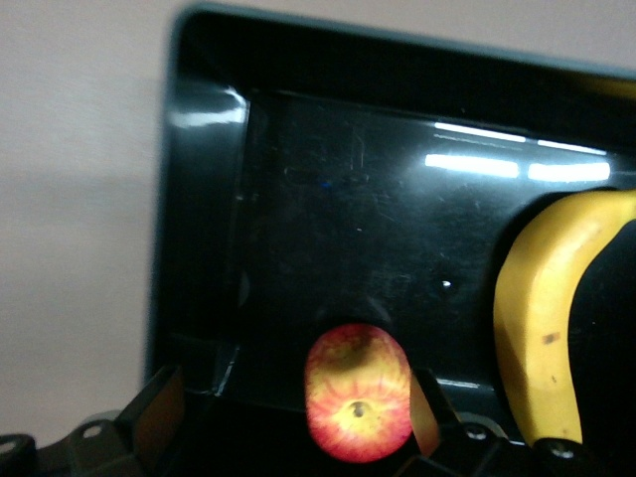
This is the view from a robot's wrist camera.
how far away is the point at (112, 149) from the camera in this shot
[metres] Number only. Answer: 0.253
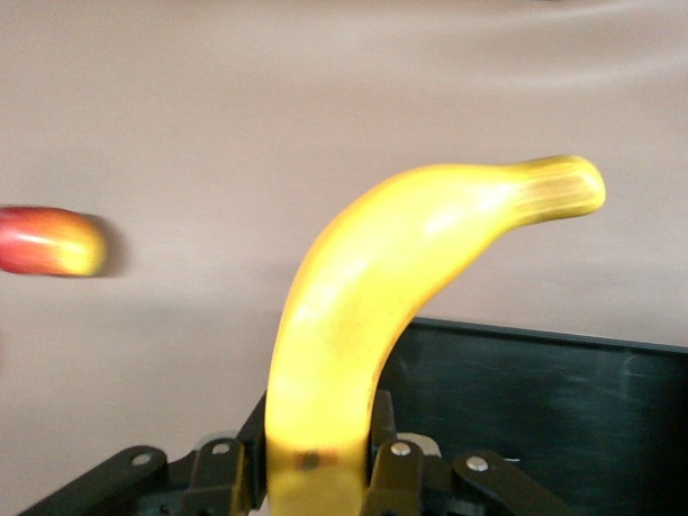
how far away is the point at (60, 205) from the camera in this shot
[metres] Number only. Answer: 0.434
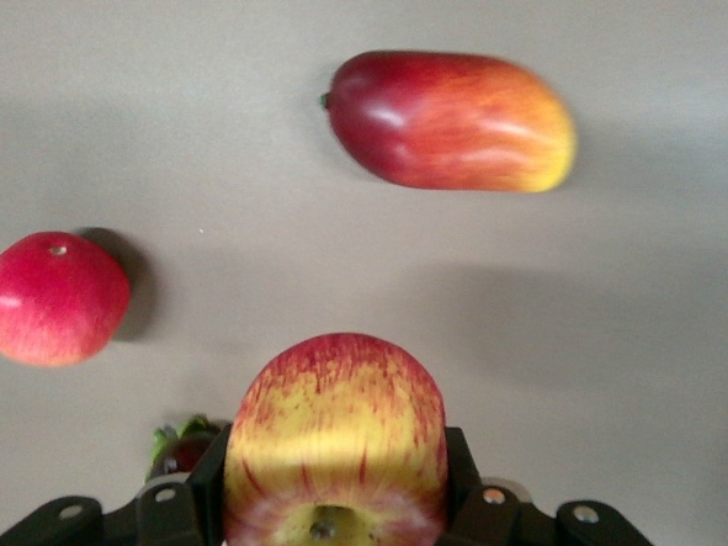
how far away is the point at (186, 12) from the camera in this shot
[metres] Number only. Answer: 0.264
